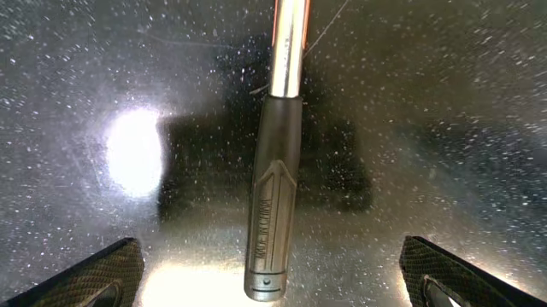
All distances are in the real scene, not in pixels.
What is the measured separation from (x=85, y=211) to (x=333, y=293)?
4.33 inches

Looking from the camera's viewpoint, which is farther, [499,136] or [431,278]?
[499,136]

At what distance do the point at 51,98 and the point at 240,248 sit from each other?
8.8cm

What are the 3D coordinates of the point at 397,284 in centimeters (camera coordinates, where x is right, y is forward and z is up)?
(5.7, 12.6, -5.8)

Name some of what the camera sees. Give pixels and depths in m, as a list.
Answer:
- hammer (275,192): 0.096 m

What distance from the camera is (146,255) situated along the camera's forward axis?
115mm

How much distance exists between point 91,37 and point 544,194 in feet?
0.600

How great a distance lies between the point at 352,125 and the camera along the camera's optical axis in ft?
0.341

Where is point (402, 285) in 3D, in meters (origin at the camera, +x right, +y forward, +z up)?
(0.059, 0.126, -0.059)

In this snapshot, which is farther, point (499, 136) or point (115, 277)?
point (499, 136)

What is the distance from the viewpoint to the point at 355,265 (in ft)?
0.399

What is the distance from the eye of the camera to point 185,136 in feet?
0.335

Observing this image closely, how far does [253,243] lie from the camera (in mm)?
102

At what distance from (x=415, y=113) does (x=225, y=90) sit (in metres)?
0.070

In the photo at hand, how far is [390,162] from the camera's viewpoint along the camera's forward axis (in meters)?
0.109

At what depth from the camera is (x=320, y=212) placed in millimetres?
113

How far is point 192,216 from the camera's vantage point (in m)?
0.111

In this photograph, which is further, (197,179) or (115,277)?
(197,179)
